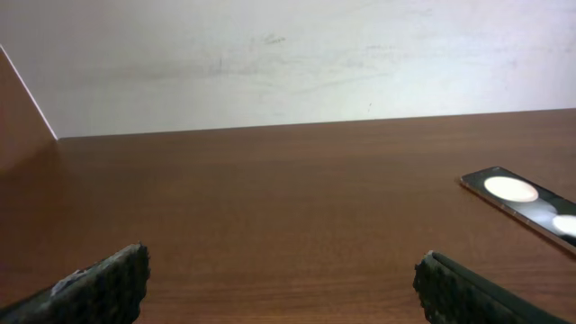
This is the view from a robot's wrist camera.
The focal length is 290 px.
how far the spot at pixel <537, 275> from the pale wall at <288, 62>
In m, please. 0.476 m
how far the spot at pixel <71, 224> from the spot at pixel <301, 189>
In m, please. 0.309 m
how far the spot at pixel <327, 35> from the spot at pixel <107, 193>
In m, please. 0.454 m
how far the spot at pixel <534, 216> from the spot at pixel <382, 158>
In m, please. 0.203 m
Need to know if the spot at pixel <107, 193> is further from the camera than the pale wall at <288, 62>. Return a boolean. false
What is the distance between the camera and the spot at pixel <537, 275> (m)? 0.269 m
